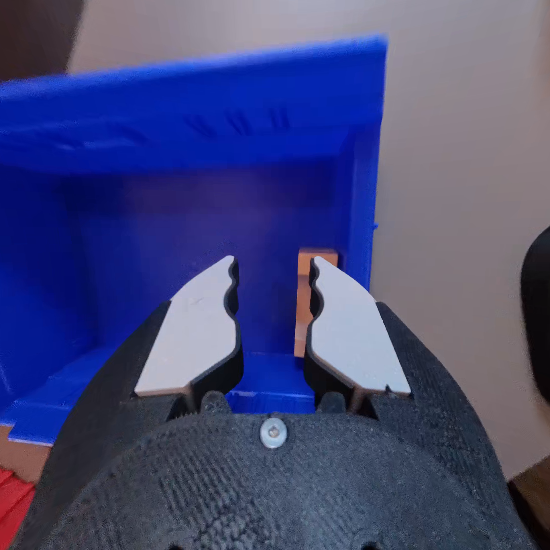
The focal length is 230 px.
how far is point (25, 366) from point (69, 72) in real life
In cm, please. Straight line: 25.6 cm.
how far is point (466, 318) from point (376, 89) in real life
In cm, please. Straight line: 19.7 cm.
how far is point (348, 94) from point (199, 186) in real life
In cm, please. Straight line: 13.9 cm.
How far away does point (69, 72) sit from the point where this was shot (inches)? About 7.7 in.
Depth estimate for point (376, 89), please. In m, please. About 0.104 m from the camera.
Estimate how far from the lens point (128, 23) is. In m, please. The camera is 0.181 m from point (128, 23).
